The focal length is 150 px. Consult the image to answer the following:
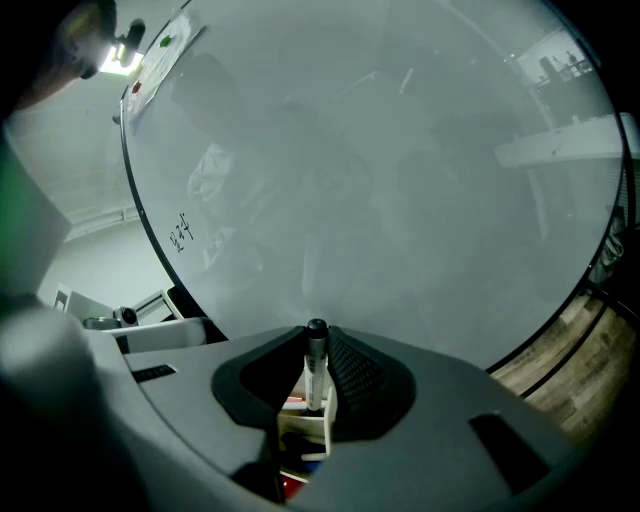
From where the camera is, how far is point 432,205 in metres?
0.072

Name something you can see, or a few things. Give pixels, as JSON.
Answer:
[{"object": "marker", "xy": [316, 361]}, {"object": "small white holder", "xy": [303, 427]}]

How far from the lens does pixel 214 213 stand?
10.6cm

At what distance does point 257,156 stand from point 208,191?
0.053 m

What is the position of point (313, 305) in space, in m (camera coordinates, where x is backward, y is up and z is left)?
(-0.110, -0.039, 0.005)

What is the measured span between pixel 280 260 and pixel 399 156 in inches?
3.88

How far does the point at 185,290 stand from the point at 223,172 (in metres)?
0.155

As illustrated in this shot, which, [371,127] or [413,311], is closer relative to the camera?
[371,127]

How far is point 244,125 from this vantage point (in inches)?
3.11

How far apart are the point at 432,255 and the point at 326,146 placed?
0.295 ft

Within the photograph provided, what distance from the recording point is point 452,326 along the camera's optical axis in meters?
0.090

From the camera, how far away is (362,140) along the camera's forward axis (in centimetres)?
7.0

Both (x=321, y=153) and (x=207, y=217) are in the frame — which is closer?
(x=321, y=153)

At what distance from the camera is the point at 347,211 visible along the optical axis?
0.277ft

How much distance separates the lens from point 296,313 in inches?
4.59

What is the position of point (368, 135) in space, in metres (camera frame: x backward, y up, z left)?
(-0.068, 0.065, -0.027)

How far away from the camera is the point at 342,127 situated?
0.228ft
